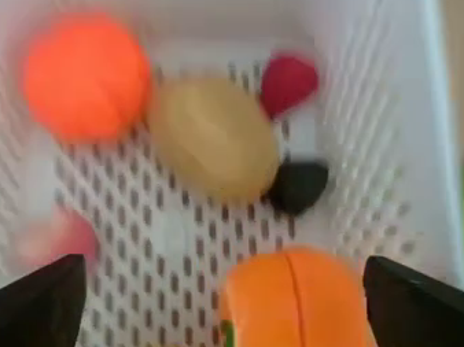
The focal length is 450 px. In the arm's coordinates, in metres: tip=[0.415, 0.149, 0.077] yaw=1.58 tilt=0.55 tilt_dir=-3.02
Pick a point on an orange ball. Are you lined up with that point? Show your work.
Orange ball: pixel (88, 77)
Going straight down, the gripper lands at: (226, 277)
Offset right in the picture ≈ -0.048 m
Offset up in the picture ≈ 0.070 m
Picture right, in the arm's axes = (cos(yaw), sin(yaw)) = (cos(1.58), sin(1.58)) = (-0.009, 1.000)
Picture up, in the arm's axes = (-sin(yaw), cos(yaw)) = (-1.000, -0.009)
Move = offset right × picture right + offset up × picture up = -0.048 × (-0.009, 1.000) + 0.070 × (-1.000, -0.009) = (-0.070, -0.049) m
Goal = tip + move = (0.415, 0.149) + (-0.070, -0.049) = (0.345, 0.100) m
Distance to move = √((-0.070)² + (-0.049)²) = 0.085 m
Lined up (within 0.02 m)? 0.085 ≥ 0.02, so no
